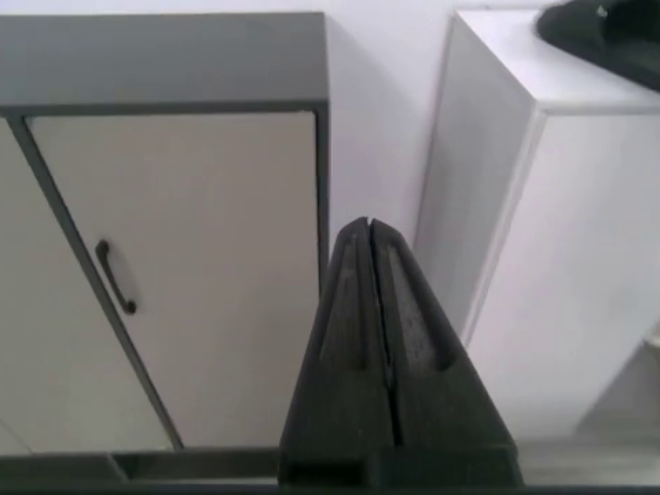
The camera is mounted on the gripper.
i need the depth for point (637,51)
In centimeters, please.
That's 36.3 cm.
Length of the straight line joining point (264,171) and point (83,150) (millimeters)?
The distance is about 146 mm.
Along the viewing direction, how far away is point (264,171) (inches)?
Roughly 15.1 in.
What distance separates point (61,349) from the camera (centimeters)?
Roughly 51.7 cm from the viewpoint.
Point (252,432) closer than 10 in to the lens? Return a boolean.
false
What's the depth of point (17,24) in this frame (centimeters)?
The camera is 46.3 cm from point (17,24).
